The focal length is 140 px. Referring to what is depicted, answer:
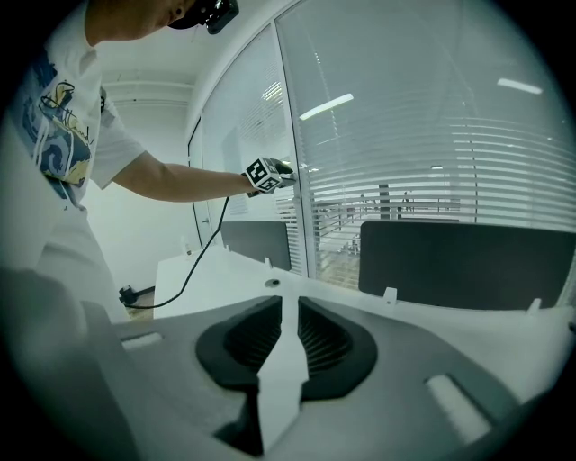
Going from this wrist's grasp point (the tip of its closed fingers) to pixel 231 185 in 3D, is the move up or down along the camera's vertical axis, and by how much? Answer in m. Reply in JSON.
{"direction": "up", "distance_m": 0.172}

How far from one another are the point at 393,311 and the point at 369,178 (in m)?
0.39

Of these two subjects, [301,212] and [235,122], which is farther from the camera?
[235,122]

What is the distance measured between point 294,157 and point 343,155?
18.4 centimetres

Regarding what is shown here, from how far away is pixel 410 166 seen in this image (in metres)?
0.27

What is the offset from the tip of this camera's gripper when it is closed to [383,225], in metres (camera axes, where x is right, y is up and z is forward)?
(0.259, 0.061, 0.214)

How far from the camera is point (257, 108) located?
578mm

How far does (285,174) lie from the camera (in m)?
0.48

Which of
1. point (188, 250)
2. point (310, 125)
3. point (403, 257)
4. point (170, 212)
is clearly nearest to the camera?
point (403, 257)

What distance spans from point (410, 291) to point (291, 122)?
0.71 metres

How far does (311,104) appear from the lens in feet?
1.35

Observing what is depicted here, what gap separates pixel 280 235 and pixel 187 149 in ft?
8.15

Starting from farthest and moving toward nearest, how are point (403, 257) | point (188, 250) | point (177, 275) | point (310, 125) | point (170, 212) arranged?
point (170, 212) → point (188, 250) → point (177, 275) → point (310, 125) → point (403, 257)

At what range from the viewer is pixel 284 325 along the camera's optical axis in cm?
33.1

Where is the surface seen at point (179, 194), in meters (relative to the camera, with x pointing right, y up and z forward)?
(-0.269, 0.083, 0.276)

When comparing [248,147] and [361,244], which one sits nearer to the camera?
[361,244]

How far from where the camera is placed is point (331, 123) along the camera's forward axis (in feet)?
1.28

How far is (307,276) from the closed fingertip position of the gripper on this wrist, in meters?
0.50

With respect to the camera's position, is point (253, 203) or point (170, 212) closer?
point (253, 203)

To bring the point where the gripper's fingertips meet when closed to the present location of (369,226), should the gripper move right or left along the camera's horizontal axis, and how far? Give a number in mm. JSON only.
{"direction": "right", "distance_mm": 230}

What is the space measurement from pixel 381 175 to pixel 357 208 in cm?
12.2

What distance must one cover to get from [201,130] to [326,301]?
195.9 cm

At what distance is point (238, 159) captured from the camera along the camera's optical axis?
768mm

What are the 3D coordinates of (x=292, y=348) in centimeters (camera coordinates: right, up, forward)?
(0.7, -27.9, 25.8)

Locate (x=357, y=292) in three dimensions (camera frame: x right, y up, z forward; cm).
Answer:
(23.8, -22.1, 41.9)

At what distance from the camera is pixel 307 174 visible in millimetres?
494

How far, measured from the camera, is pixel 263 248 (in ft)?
2.35
